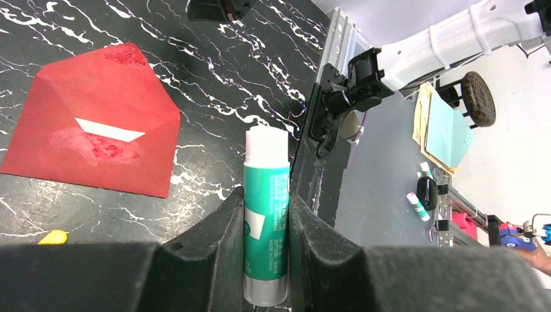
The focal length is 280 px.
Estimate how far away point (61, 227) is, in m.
0.292
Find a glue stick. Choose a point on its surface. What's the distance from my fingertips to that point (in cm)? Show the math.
Where the fingertips would meet: pixel (265, 192), depth ≈ 14.9 cm
Glue stick: pixel (412, 197), depth ≈ 68.8 cm
Forward = object depth - fingertip depth = 68.8 - 14.9 = 53.9 cm
Right of the fingertips ≈ 35.2 cm
Down from the fingertips ≈ 7.9 cm
Distance = sqrt(forward^2 + right^2 + down^2) = sqrt(53.9^2 + 35.2^2 + 7.9^2) = 64.9 cm
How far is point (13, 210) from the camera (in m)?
0.274
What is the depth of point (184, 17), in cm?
44.2
